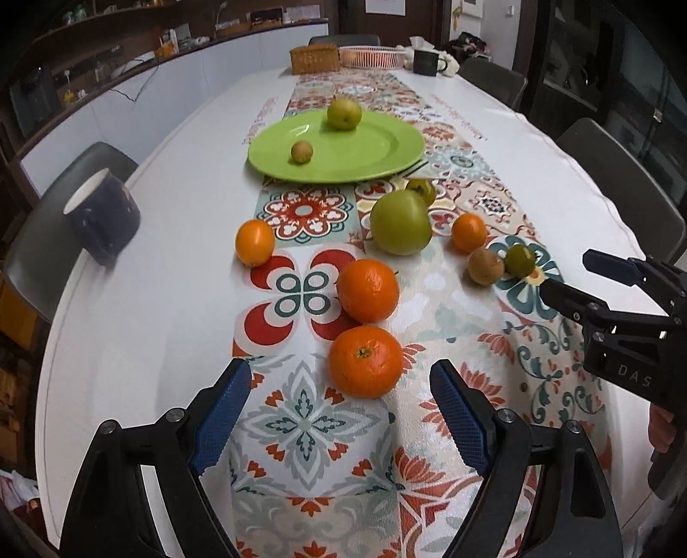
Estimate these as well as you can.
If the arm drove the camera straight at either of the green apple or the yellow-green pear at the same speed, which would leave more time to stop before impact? the yellow-green pear
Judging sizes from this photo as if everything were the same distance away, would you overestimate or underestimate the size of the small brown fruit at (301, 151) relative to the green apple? underestimate
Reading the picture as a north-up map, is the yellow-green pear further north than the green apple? yes
